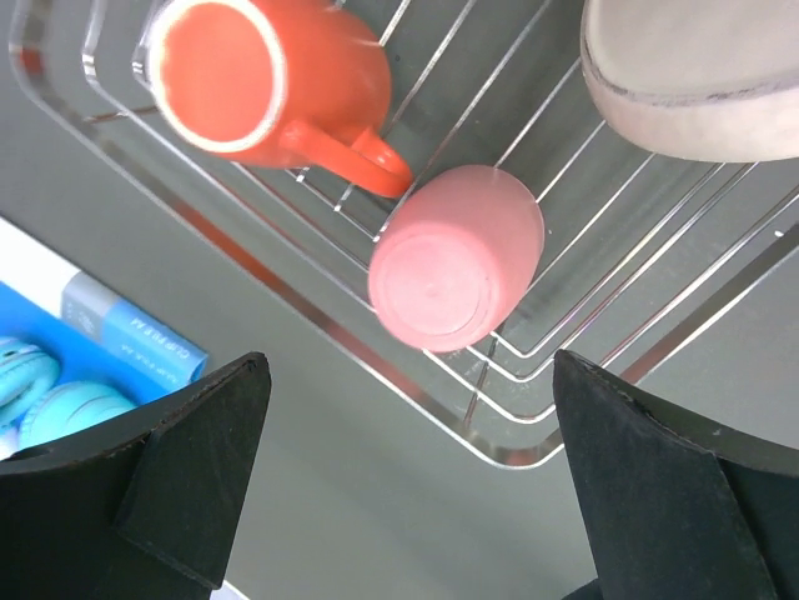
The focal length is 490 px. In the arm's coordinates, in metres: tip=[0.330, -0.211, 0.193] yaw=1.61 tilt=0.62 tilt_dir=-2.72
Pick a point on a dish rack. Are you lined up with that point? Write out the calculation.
Dish rack: at (658, 240)
Spot straight below the gripper: (437, 321)
Gap right in the image ~ 0.101 m
Gap up in the image ~ 0.012 m
Image right, in the arm's axes = (cos(yaw), sin(yaw)) = (cos(1.61), sin(1.61)) = (-0.039, 0.999)
Image up, in the arm's axes = (-sin(yaw), cos(yaw)) = (-0.999, -0.039)
Move = gap right * image right + gap up * image up = 0.101 * (-0.039, 0.999) + 0.012 * (-0.999, -0.039) = (-0.016, 0.100) m
Target = tip + move = (0.330, -0.211) + (-0.016, 0.100) = (0.314, -0.111) m
Length of the move = sqrt((-0.016)**2 + 0.100**2) = 0.101 m
Lined up (within 0.02 m)? 0.101 >= 0.02, so no
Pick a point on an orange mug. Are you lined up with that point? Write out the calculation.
Orange mug: at (262, 81)
Spot straight below the gripper: (437, 321)
Gap right in the image ~ -0.066 m
Gap up in the image ~ 0.088 m
Image right, in the arm's axes = (cos(yaw), sin(yaw)) = (cos(1.61), sin(1.61)) = (-0.039, 0.999)
Image up, in the arm's axes = (-sin(yaw), cos(yaw)) = (-0.999, -0.039)
Move = gap right * image right + gap up * image up = -0.066 * (-0.039, 0.999) + 0.088 * (-0.999, -0.039) = (-0.085, -0.069) m
Target = tip + move = (0.330, -0.211) + (-0.085, -0.069) = (0.245, -0.280) m
Length of the move = sqrt((-0.085)**2 + (-0.069)**2) = 0.109 m
Lined up (within 0.02 m)? 0.109 >= 0.02, so no
